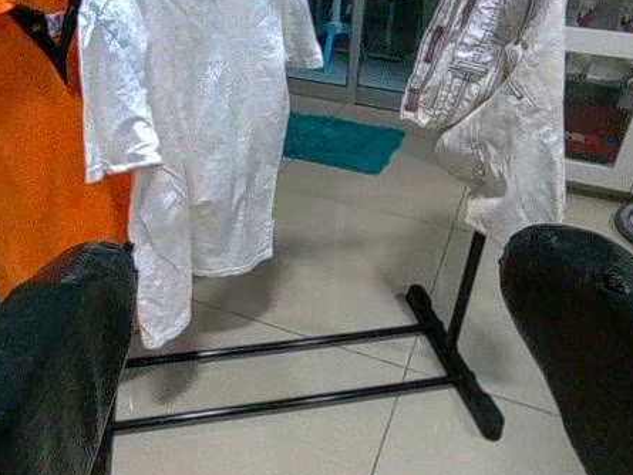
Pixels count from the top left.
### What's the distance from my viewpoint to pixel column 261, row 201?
36.0in

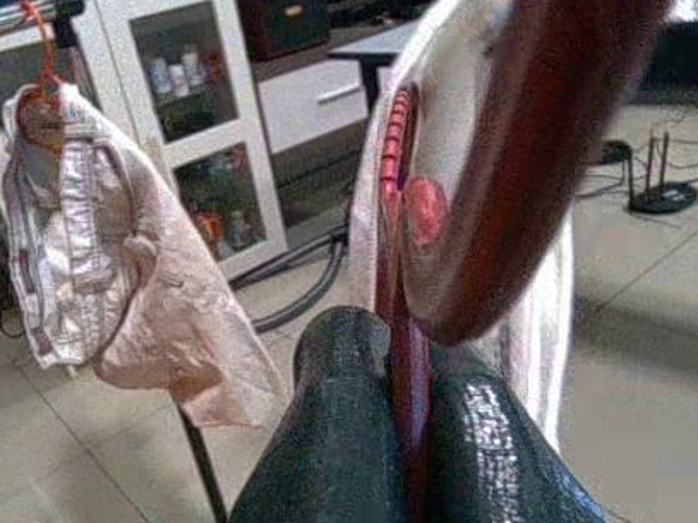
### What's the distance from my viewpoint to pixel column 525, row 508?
2.4in

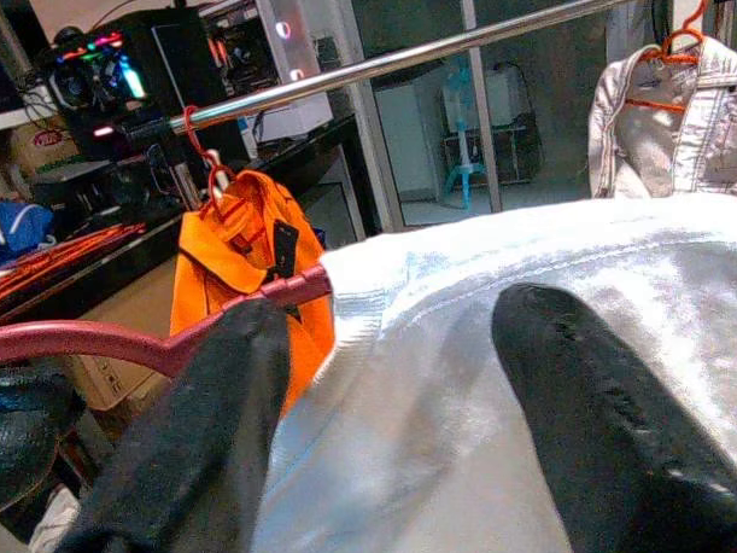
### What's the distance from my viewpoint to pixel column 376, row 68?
23.3in

